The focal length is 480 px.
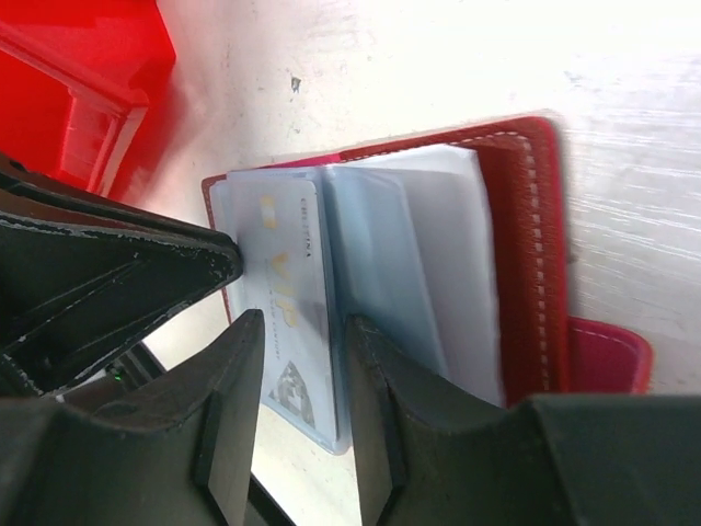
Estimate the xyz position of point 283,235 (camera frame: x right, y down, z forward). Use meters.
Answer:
(-0.022, -0.009, 0.156)

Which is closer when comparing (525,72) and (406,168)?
(525,72)

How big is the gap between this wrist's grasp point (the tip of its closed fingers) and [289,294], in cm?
1.5

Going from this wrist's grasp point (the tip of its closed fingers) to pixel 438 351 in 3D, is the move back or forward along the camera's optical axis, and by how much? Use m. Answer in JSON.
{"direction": "back", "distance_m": 0.027}

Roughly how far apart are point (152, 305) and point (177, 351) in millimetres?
179

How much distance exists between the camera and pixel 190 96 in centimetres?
20.3

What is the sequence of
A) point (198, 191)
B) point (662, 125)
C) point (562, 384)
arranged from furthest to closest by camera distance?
point (198, 191)
point (562, 384)
point (662, 125)

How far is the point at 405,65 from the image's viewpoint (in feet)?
0.375

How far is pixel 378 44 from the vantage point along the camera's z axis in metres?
0.119

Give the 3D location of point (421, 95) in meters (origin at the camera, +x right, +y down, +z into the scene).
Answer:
(0.017, -0.039, 0.114)

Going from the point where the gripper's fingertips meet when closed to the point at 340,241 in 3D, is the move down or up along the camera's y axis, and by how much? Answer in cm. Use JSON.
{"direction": "up", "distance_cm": 2.4}

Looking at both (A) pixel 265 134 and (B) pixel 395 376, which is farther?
(A) pixel 265 134

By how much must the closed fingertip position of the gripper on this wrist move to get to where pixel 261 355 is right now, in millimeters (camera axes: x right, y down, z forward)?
(-10, 7, -20)

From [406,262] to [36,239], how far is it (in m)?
0.112

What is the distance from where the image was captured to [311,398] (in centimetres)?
16.5

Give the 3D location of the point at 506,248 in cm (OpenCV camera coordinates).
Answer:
(3.4, -0.3, 10.6)

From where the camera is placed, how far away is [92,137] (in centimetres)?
20.6

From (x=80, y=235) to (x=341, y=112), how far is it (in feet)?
0.292

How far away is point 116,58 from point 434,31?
0.460ft

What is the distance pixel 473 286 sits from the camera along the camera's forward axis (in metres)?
0.110

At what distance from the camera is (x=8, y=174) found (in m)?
0.144

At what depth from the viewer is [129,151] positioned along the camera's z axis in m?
0.286

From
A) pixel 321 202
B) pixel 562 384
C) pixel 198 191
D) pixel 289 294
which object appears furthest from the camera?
pixel 198 191

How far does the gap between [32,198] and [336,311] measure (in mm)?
107

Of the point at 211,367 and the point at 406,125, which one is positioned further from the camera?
the point at 406,125

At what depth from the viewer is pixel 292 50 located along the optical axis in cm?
14.3

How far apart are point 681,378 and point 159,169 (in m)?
0.245
